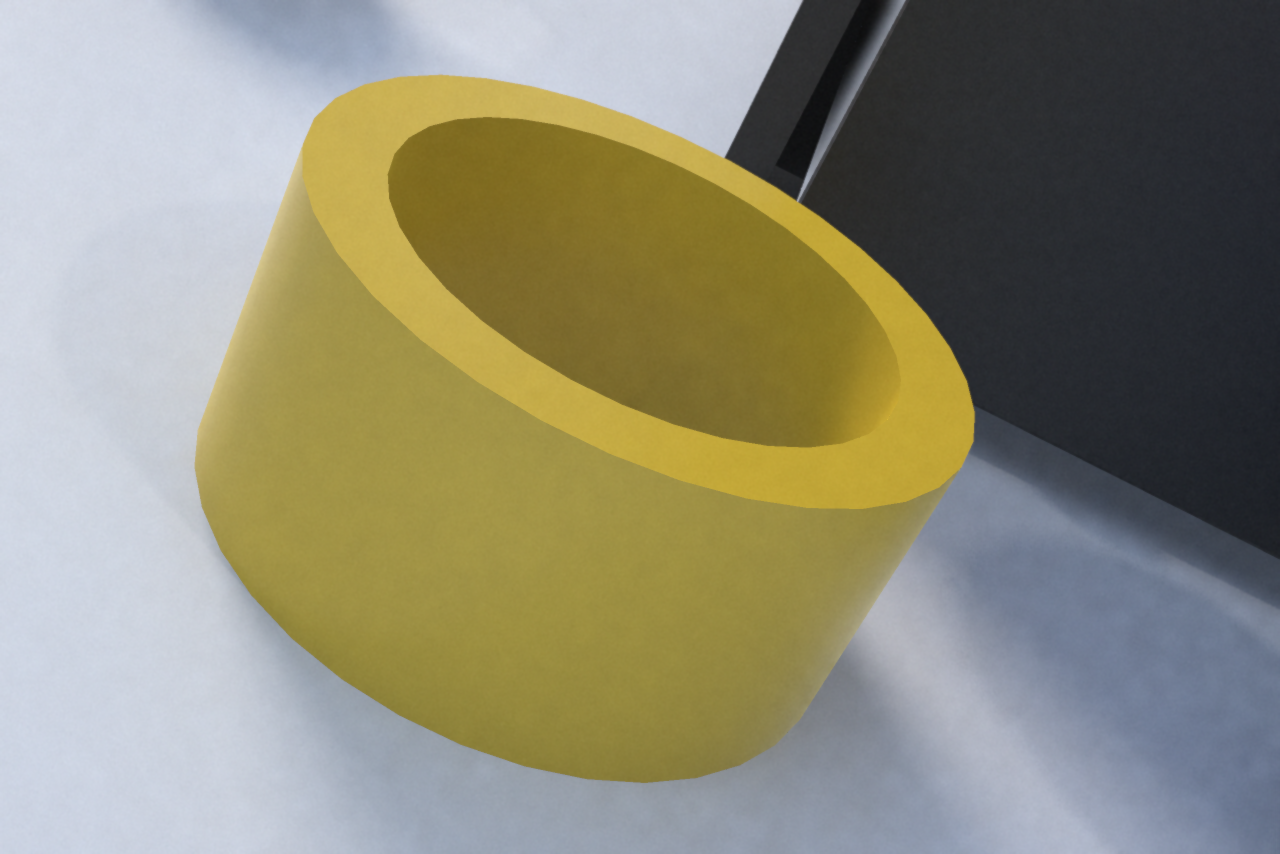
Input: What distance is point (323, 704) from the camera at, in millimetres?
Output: 229 mm
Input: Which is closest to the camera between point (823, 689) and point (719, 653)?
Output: point (719, 653)
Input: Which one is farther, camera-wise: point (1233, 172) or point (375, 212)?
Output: point (1233, 172)
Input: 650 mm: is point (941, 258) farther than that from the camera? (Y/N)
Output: N
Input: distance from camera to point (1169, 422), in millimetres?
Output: 341 mm
